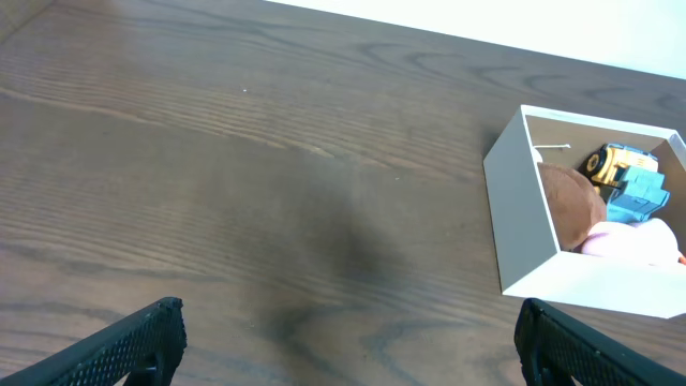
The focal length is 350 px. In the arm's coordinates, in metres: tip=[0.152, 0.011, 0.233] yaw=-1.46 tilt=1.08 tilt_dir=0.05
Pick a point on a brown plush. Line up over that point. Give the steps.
Brown plush: pixel (577, 208)
Spot straight below the gripper: below the image
Gap right in the image: about 0.253 m
Gap up in the image: about 0.162 m
Image right, in the arm's axes = (cos(yaw), sin(yaw)) = (cos(-1.46), sin(-1.46)) = (0.111, -0.994)
Image up, in the arm's axes = (-sin(yaw), cos(yaw)) = (0.994, 0.111)
Move = gap right * image right + gap up * image up = 0.253 * (0.111, -0.994) + 0.162 * (0.994, 0.111) = (0.189, -0.233) m
New position = tip + move = (0.152, 0.011) + (0.189, -0.233) = (0.341, -0.222) m
Distance to move = sqrt(0.189^2 + (-0.233)^2) = 0.300 m
Lined up before moving (within 0.02 m)? 0.300 >= 0.02, so no
